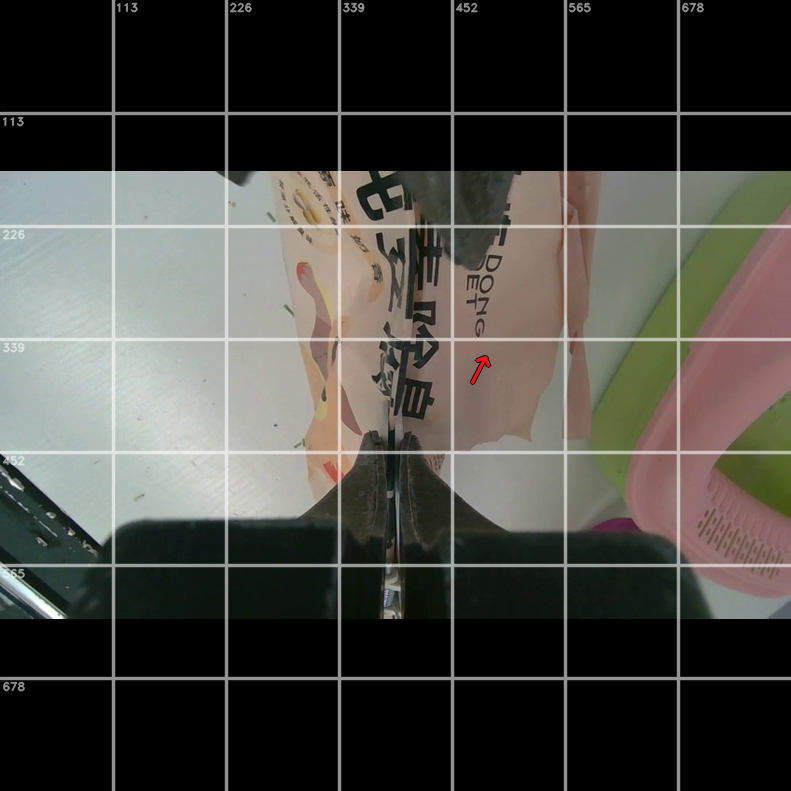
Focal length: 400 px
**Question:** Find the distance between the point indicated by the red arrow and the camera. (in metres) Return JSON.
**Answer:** {"estimate_m": 0.157}

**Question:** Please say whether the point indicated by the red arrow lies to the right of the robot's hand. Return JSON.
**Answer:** {"estimate": true}

